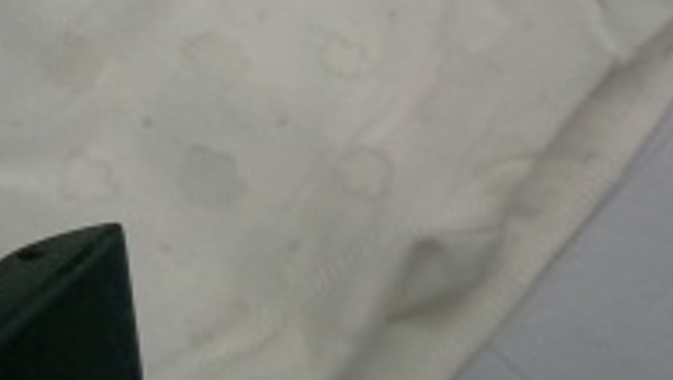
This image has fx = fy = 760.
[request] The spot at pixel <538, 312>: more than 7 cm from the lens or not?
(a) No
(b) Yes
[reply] b
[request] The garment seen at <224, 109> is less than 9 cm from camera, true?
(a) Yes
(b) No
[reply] b
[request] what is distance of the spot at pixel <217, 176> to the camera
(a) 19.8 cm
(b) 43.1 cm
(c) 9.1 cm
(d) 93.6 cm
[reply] a
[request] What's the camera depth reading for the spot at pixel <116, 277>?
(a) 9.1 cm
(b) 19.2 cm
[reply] a
